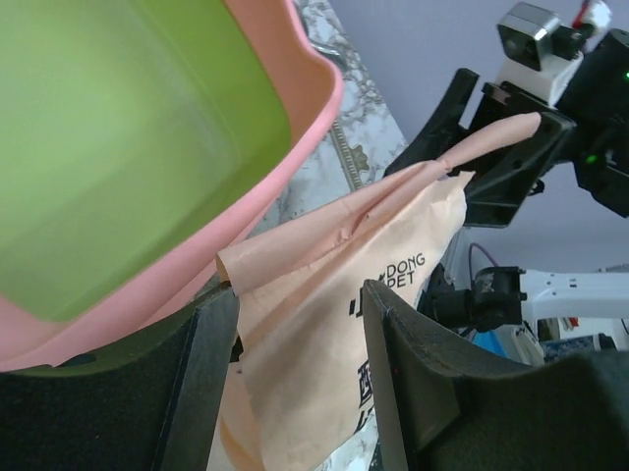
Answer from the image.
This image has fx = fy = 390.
Pixel (448, 96) has a depth from the camera of 14.0 in.
Pixel (175, 305) has a depth from the camera of 9.1 in.
Pixel (424, 437) has a depth from the camera of 2.8 in.
Pixel (228, 256) has a depth from the camera of 5.5 in.
